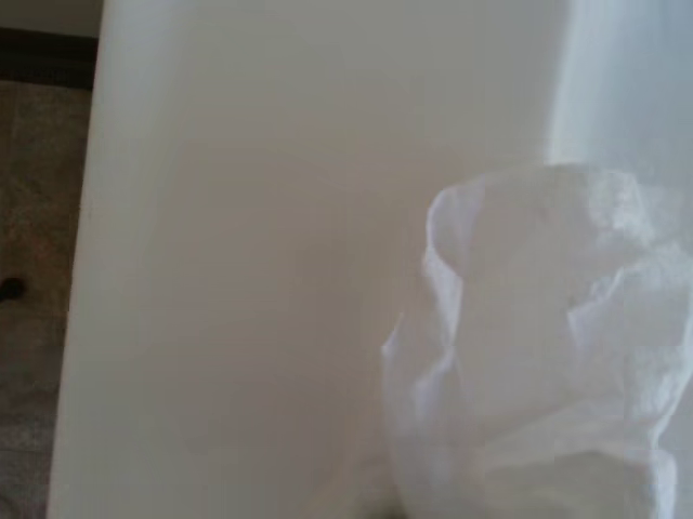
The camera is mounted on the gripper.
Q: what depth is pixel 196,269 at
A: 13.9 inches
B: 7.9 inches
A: B: 7.9 inches
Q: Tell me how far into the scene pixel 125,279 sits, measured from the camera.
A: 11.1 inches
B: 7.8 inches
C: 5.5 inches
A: B: 7.8 inches
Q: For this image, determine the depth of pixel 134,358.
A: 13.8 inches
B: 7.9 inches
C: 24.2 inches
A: B: 7.9 inches
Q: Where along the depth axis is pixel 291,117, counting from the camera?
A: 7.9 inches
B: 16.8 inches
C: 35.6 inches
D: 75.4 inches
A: A: 7.9 inches
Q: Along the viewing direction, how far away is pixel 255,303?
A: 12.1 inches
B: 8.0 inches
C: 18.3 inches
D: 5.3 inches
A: B: 8.0 inches
